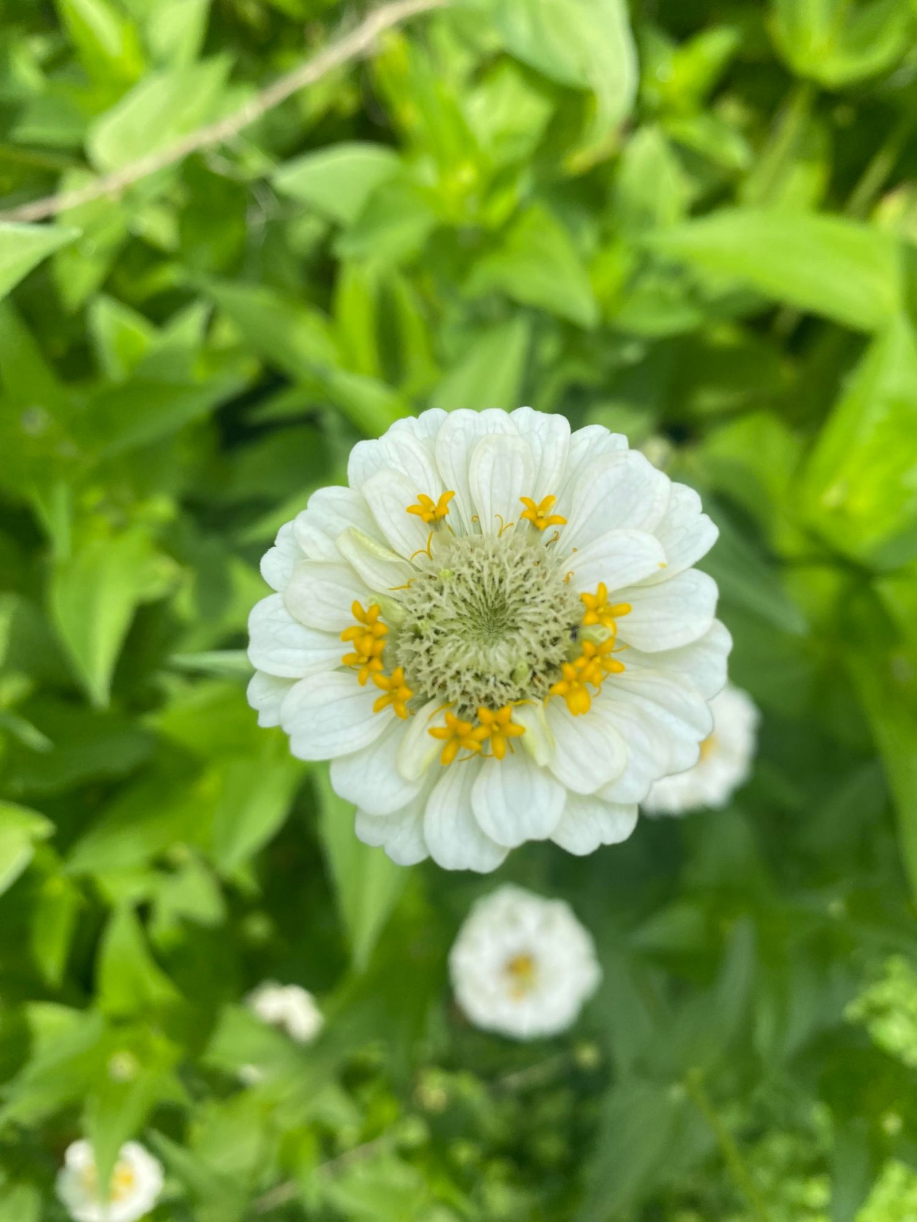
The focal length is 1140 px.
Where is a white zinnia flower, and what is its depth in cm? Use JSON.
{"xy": [490, 634], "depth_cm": 11.7}
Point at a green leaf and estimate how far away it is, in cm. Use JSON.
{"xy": [795, 260], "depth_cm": 19.4}
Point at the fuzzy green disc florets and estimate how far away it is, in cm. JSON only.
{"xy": [486, 624], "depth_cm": 11.7}
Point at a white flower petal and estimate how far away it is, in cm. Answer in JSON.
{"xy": [461, 450], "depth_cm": 10.9}
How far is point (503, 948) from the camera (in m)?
0.211
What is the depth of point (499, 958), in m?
0.211
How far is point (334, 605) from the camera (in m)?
0.110
